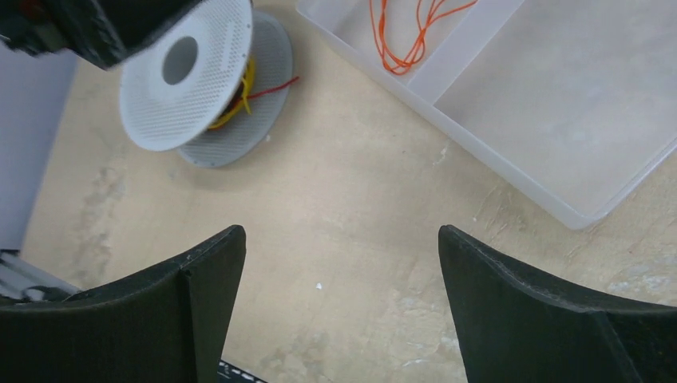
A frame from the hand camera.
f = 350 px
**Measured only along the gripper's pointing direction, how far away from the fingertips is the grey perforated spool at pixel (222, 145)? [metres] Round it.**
roughly 0.21 metres

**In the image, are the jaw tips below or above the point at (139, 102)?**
below

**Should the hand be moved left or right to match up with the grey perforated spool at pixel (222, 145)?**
left

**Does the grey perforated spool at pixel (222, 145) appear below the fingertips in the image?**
no

